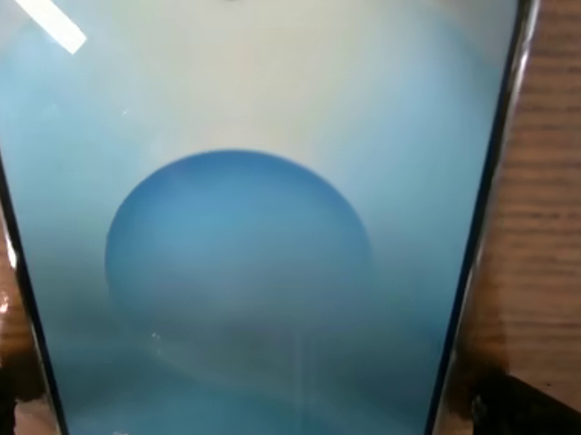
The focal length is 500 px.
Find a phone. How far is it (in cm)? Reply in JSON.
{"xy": [244, 98], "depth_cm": 6.5}
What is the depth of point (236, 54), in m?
0.06
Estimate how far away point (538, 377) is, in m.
0.10
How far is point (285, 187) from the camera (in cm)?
7.0
